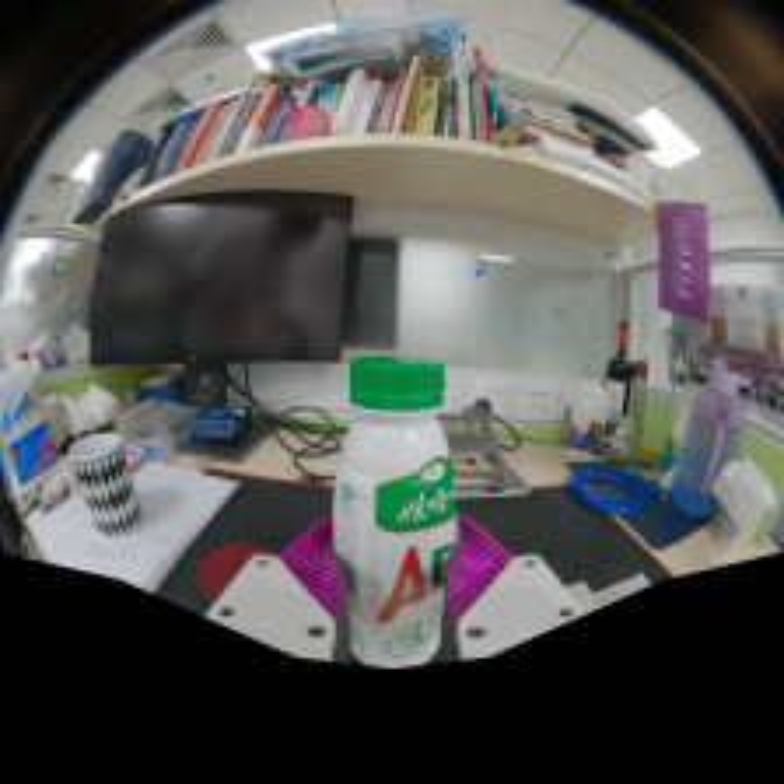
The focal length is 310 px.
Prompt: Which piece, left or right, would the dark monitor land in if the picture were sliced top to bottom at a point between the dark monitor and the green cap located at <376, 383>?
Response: left

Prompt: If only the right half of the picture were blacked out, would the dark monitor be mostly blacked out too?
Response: no

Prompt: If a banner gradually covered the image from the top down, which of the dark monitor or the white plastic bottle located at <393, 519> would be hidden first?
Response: the dark monitor

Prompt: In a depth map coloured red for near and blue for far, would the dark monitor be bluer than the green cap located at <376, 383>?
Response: yes

